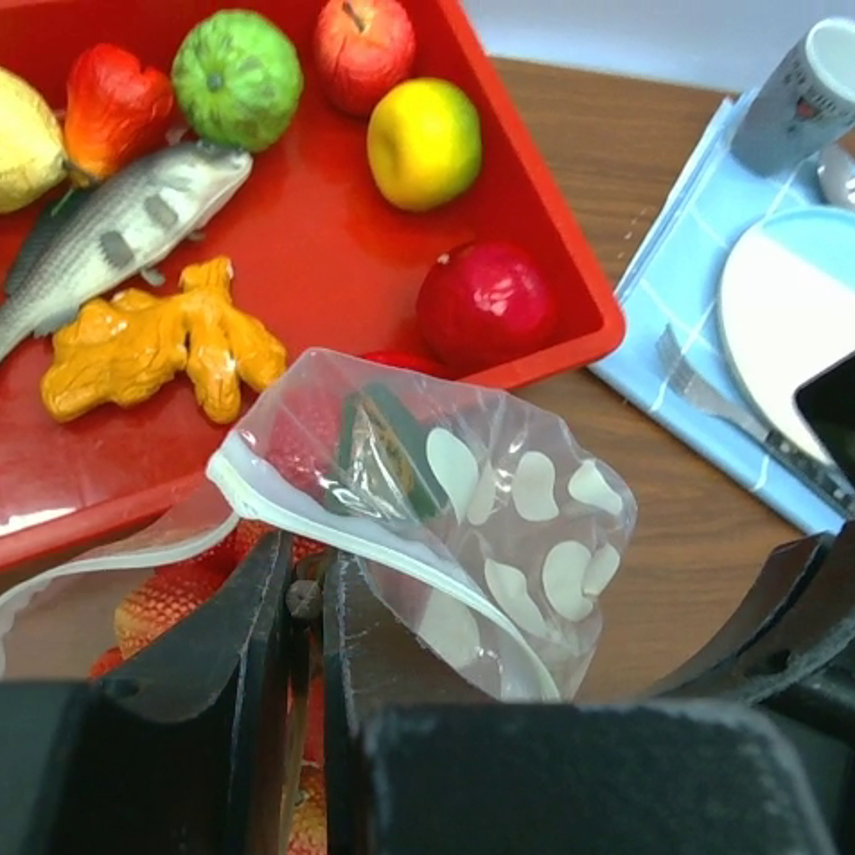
Is the yellow fruit located at (423, 139) more than 20cm in width? (yes/no)

No

Give the depth of the yellow fruit located at (423, 139) relative to the camera.

39.8cm or so.

